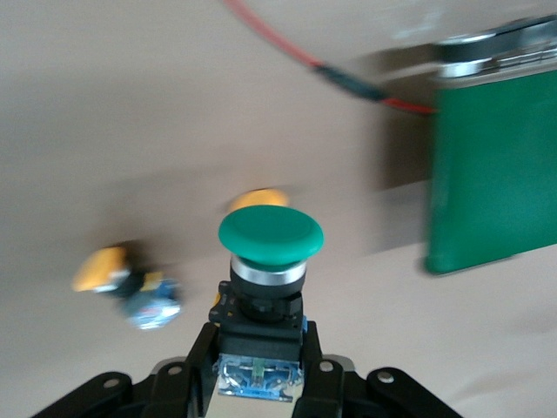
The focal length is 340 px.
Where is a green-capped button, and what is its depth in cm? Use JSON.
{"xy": [267, 235], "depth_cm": 13.3}
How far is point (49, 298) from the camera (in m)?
0.292
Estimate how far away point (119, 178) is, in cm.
25.5
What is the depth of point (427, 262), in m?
0.276
